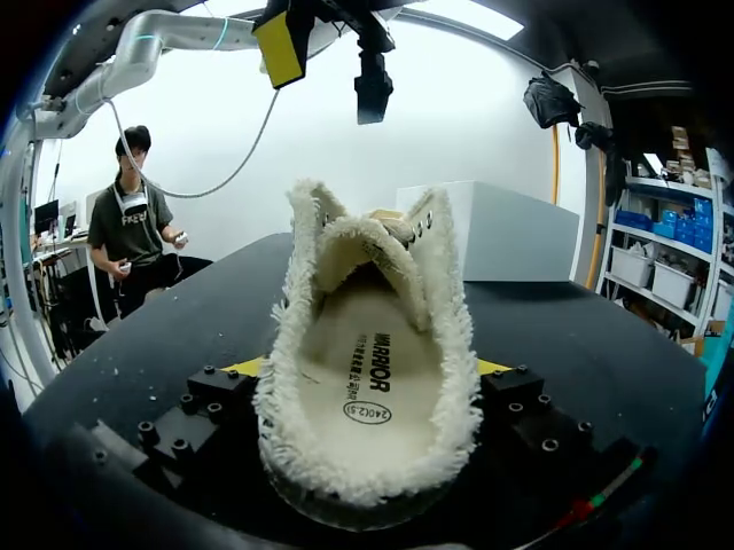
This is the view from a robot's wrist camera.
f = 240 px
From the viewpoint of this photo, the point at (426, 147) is 1.344 metres away.
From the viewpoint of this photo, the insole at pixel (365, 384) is 0.092 metres away.
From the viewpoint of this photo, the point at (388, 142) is 1.346 metres away.
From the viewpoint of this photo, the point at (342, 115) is 1.277 metres away.
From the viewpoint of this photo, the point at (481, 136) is 1.282 metres away.
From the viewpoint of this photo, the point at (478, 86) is 1.147 metres away.
